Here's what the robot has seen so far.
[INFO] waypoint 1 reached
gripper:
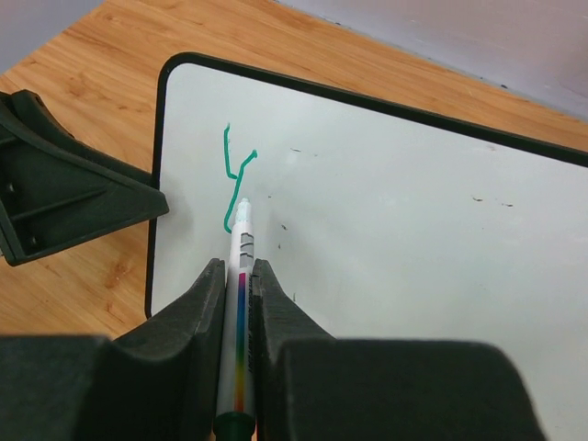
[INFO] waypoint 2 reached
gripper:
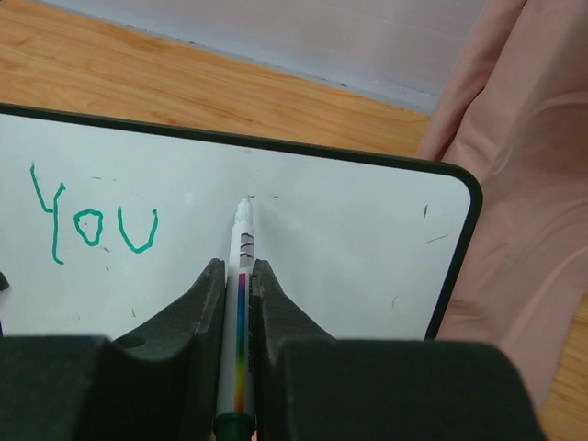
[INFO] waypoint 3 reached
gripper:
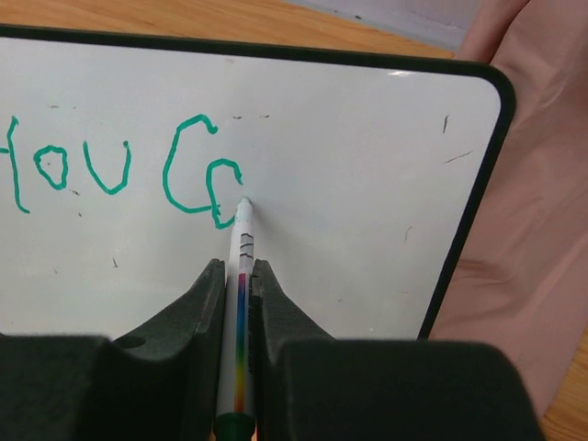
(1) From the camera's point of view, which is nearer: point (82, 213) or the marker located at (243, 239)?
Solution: marker located at (243, 239)
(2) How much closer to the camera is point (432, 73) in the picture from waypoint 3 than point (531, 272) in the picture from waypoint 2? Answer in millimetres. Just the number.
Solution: 164
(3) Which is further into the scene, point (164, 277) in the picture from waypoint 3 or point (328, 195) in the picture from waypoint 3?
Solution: point (164, 277) in the picture from waypoint 3
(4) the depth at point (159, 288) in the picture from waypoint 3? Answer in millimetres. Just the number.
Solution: 228
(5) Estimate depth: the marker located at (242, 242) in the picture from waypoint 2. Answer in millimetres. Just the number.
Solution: 159
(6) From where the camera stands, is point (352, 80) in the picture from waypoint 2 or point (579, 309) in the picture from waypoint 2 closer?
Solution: point (579, 309) in the picture from waypoint 2
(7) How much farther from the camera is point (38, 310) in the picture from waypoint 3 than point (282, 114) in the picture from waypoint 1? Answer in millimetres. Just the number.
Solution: 39
